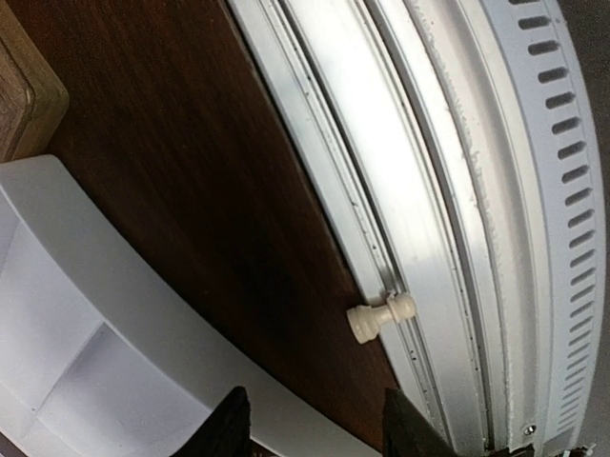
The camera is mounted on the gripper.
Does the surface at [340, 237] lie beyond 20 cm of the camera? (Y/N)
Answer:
N
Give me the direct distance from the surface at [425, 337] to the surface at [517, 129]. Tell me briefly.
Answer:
roughly 9.9 cm
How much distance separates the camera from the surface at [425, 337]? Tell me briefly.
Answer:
I'd say 13.8 cm.
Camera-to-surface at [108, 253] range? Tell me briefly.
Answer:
The camera is 11.3 cm from the surface at [108, 253].
